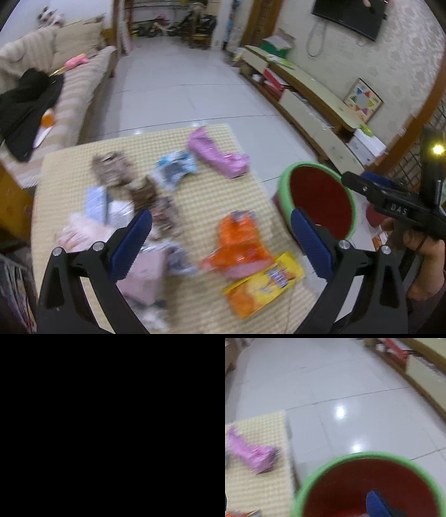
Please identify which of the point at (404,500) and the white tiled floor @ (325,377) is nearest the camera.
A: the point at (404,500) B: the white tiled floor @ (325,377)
A
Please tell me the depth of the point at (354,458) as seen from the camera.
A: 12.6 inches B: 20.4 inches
A
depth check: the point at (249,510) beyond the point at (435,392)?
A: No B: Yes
A
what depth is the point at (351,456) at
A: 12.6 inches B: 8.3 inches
A
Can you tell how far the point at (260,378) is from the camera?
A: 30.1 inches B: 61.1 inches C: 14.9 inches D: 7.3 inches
B
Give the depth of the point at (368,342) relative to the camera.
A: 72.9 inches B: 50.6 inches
A
